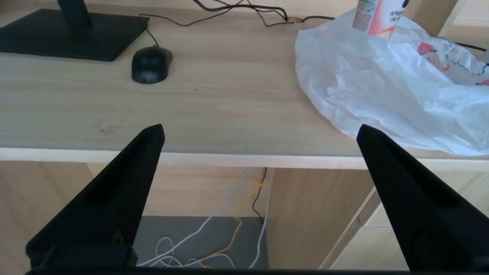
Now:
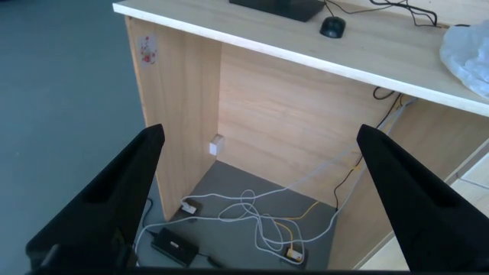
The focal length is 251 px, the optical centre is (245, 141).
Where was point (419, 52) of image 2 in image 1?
[272, 72]
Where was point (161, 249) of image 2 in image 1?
out of view
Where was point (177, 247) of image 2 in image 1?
out of view
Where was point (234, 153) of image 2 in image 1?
hidden
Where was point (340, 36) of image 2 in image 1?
[163, 76]
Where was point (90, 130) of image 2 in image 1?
out of view
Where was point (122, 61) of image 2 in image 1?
out of view
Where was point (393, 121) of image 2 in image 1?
hidden
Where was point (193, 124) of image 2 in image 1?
[48, 203]
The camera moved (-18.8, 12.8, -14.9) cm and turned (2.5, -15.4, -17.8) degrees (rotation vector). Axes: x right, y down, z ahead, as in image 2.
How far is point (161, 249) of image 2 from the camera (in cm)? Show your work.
In image 1: out of view, so can't triangulate
Estimated depth ~ 96.6 cm
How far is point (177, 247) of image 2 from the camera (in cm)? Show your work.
In image 1: out of view, so can't triangulate
Estimated depth ~ 97.6 cm
